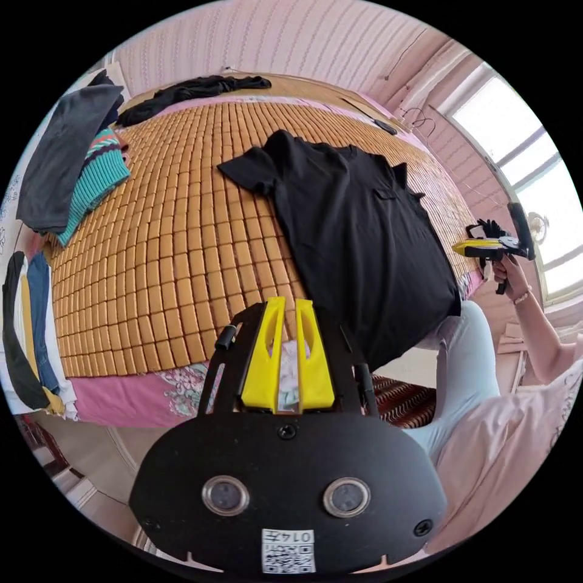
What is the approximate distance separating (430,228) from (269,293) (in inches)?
22.49

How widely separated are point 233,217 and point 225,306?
160 millimetres

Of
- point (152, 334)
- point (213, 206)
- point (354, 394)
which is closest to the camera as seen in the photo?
point (354, 394)

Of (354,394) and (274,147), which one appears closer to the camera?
(354,394)

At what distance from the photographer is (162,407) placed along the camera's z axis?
196 mm

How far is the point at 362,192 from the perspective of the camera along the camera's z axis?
1.210 feet

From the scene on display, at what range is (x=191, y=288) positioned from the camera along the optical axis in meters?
0.241

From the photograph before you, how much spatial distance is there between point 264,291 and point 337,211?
227mm

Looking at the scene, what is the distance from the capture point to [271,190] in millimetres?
303

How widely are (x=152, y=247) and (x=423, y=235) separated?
0.672 metres

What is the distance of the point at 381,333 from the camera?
31.4 centimetres

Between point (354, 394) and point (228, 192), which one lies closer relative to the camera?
point (354, 394)

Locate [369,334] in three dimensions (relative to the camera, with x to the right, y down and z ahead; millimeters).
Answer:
(149, 70, 308)

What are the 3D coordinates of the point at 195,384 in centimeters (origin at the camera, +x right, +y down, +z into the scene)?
(-15.0, 13.2, 21.8)

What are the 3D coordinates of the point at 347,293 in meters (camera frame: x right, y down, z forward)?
(0.100, -0.008, 0.302)

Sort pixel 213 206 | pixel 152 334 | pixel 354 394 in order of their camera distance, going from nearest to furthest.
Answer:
pixel 354 394
pixel 152 334
pixel 213 206

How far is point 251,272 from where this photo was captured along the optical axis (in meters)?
0.265

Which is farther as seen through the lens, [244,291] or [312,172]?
[312,172]

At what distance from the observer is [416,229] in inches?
15.88

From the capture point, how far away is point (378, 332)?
31.0cm

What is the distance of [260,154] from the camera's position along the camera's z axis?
0.306 m

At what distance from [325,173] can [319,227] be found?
0.174 metres

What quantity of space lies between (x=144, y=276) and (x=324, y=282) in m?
0.310
